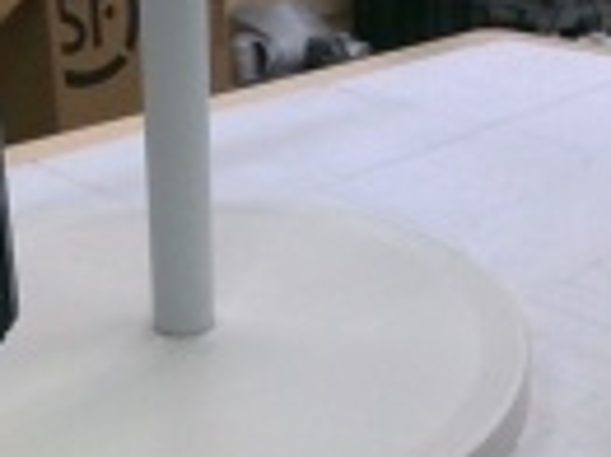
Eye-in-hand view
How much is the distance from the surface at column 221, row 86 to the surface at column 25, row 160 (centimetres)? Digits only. 174.4
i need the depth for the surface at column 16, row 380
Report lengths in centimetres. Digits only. 29.5
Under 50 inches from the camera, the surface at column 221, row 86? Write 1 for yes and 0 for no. 0
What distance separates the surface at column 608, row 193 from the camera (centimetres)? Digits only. 45.3
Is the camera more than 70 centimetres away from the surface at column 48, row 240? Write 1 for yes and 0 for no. 0
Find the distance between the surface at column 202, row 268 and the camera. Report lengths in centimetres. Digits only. 31.1
